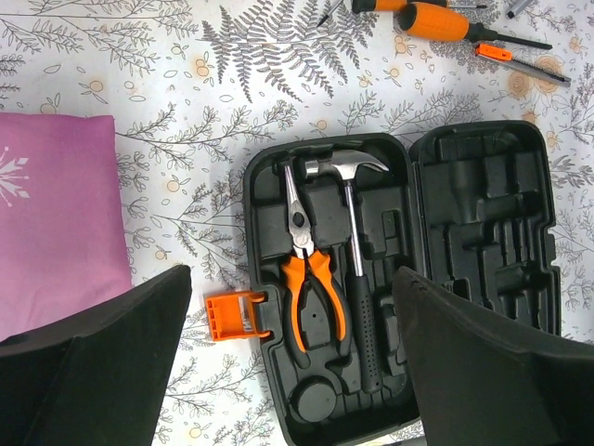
Starting from the centre of the picture, which direction leads away from the black tool case at (460, 213), left or right? -> left
Which side edge of the image, right or left, would the black tool case at (460, 213) reach first if pushed sideways along the shortest route out? -> right
